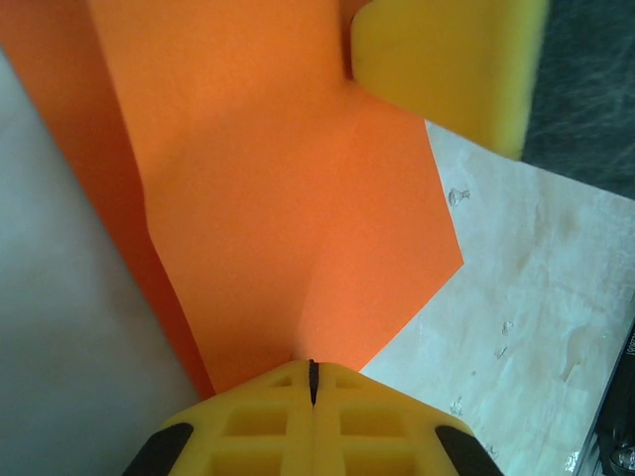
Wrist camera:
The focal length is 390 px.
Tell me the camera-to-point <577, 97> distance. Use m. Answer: 0.06
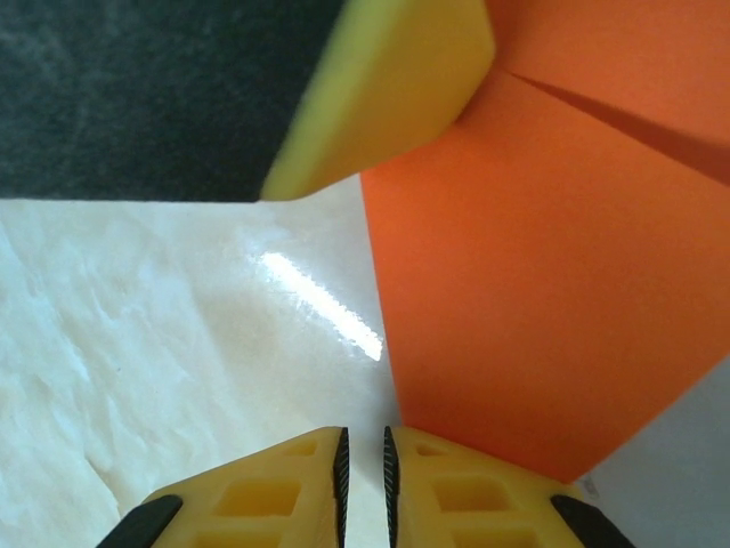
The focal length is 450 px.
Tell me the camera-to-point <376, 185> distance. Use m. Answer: 0.09
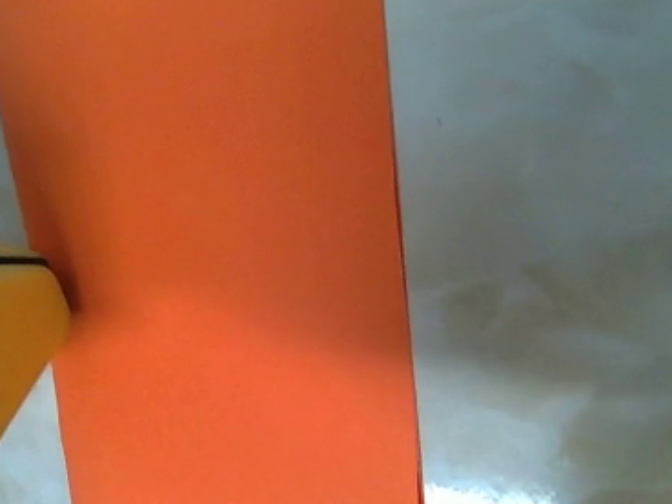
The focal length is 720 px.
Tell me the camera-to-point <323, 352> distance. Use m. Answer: 0.12
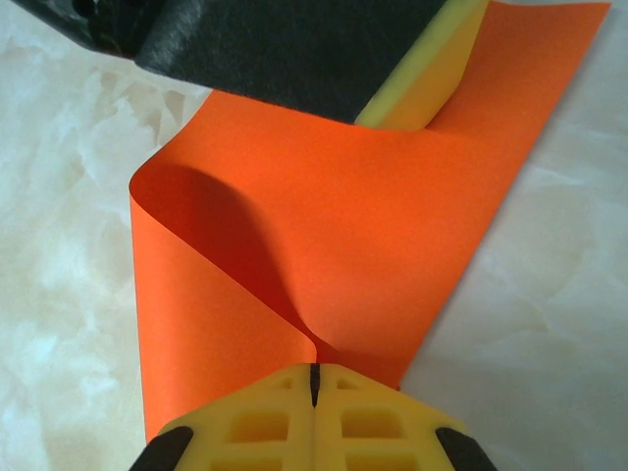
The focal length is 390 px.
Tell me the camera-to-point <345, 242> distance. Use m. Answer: 0.10
